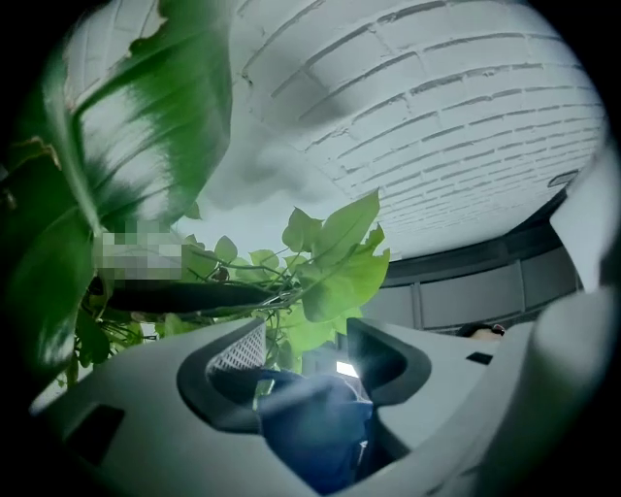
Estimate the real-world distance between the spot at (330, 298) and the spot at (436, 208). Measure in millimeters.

713mm

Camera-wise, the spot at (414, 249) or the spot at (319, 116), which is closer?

The spot at (319, 116)

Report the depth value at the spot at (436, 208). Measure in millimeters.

553mm

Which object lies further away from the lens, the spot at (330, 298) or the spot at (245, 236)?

The spot at (245, 236)

